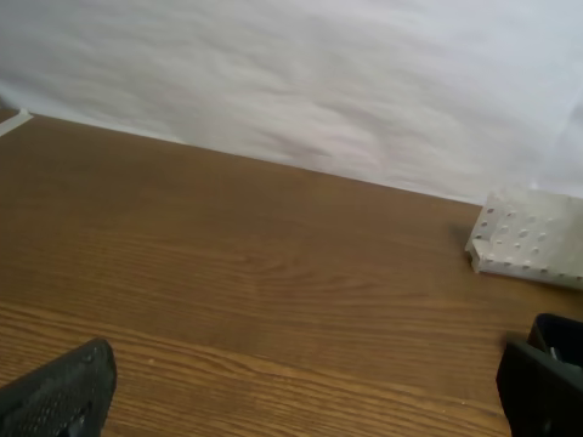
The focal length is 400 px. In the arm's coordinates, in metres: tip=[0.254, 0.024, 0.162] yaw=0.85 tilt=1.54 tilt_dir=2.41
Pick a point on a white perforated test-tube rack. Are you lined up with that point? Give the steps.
White perforated test-tube rack: at (548, 238)
Spot straight below the gripper: below the image
Error right in the image ≈ 0.278 m
Error up in the image ≈ 0.325 m
Image right, in the arm's axes = (cos(yaw), sin(yaw)) = (cos(0.85), sin(0.85)) = (0.660, 0.751)
Image up, in the arm's axes = (-sin(yaw), cos(yaw)) = (-0.751, 0.660)
Move = error right × image right + error up × image up = 0.278 × (0.660, 0.751) + 0.325 × (-0.751, 0.660) = (-0.061, 0.423) m
New position = tip + move = (0.254, 0.024) + (-0.061, 0.423) = (0.193, 0.447) m
Distance to move = √((-0.061)² + 0.423²) = 0.427 m
Lined up (within 0.02 m)? 0.427 ≥ 0.02, so no
